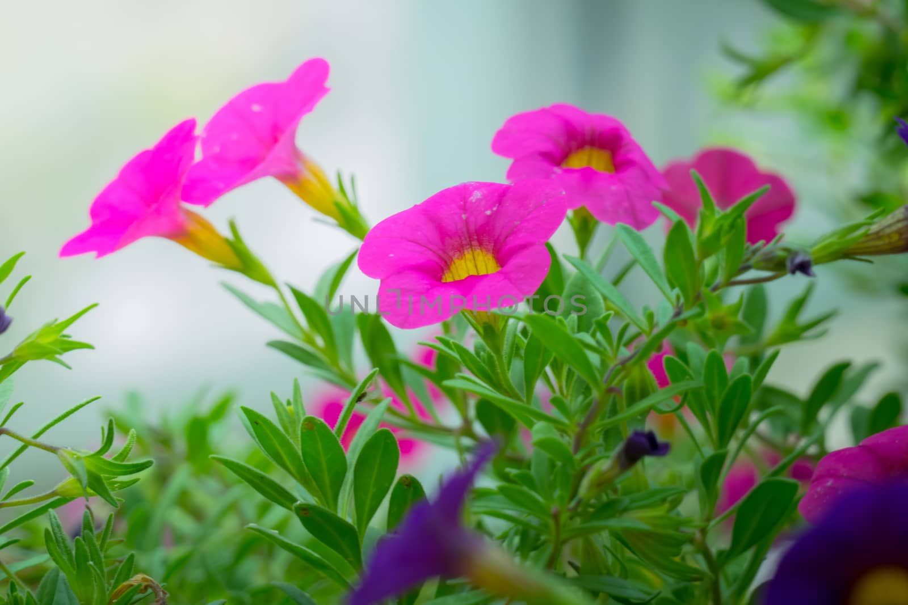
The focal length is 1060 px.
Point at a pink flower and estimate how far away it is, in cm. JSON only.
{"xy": [462, 251], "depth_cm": 15.3}
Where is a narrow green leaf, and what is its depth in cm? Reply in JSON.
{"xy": [374, 476], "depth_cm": 14.6}
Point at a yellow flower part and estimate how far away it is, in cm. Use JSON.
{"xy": [470, 265], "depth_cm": 15.5}
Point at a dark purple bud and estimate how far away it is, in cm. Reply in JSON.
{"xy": [640, 448], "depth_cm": 13.4}
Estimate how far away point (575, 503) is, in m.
0.14
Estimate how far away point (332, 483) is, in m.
0.15
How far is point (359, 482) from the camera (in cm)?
14.6
